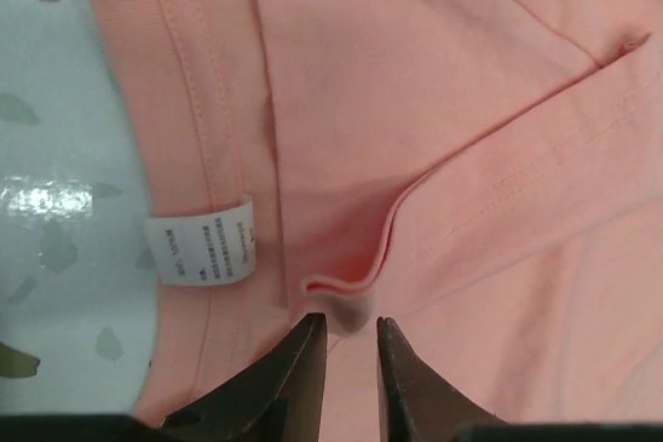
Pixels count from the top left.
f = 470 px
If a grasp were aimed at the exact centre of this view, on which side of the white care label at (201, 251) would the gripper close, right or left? right
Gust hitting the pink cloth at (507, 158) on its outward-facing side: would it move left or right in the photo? left
